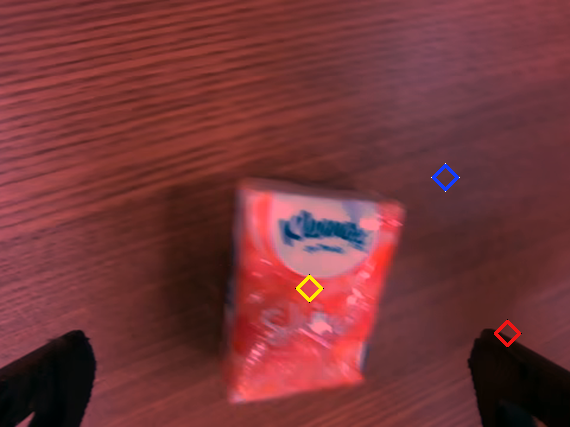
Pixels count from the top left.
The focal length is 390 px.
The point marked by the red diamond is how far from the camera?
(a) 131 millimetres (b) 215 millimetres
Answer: (b)
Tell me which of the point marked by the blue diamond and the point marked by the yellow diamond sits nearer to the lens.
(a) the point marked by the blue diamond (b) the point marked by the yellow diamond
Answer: (b)
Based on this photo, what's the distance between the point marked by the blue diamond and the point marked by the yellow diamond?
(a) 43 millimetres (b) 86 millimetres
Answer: (b)
